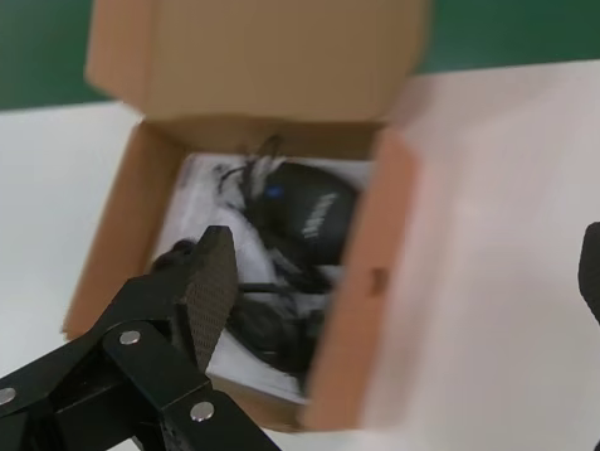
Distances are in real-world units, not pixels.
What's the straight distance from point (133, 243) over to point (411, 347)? 24.5 cm.
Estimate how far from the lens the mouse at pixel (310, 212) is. 34.6 cm.
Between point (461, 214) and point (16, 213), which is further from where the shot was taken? Point (16, 213).
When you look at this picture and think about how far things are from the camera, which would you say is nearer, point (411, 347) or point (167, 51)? Point (411, 347).
